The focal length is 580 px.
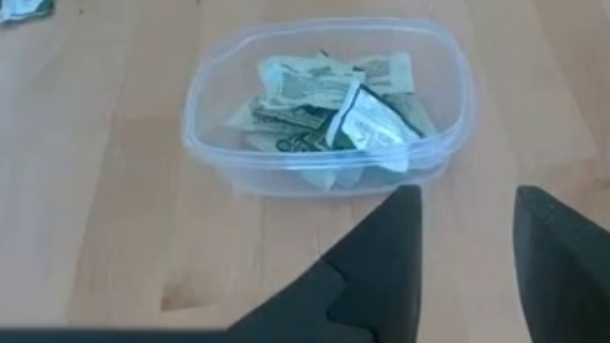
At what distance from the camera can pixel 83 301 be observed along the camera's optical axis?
0.305m

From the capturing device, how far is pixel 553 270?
0.257 feet

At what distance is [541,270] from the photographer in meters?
0.084

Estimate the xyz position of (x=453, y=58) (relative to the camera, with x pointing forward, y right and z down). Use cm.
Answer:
(30.8, 8.2, -6.2)

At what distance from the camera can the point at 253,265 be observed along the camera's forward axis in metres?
0.299

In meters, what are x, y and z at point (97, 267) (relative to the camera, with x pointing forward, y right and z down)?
(0.316, -0.100, 0.047)

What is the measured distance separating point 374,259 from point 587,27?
350 millimetres

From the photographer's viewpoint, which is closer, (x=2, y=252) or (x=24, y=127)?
(x=2, y=252)

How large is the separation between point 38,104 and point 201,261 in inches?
6.72

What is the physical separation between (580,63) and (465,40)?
0.075 metres

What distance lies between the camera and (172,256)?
1.021 feet

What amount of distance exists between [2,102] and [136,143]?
0.105m

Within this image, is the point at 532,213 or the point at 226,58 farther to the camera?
the point at 226,58

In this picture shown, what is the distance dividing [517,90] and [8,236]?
0.293m

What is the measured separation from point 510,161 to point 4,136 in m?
0.301

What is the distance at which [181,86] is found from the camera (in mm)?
387

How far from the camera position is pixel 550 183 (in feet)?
0.964

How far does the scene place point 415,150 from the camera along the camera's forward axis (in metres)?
0.274

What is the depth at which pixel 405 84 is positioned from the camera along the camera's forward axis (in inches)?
12.71

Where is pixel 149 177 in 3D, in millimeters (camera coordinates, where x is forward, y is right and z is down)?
(345, -84, 3)

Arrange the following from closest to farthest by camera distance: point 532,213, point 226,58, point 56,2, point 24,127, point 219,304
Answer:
1. point 532,213
2. point 219,304
3. point 226,58
4. point 24,127
5. point 56,2

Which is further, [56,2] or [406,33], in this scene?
[56,2]

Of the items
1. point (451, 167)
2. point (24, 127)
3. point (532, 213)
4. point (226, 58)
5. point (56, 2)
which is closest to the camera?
point (532, 213)
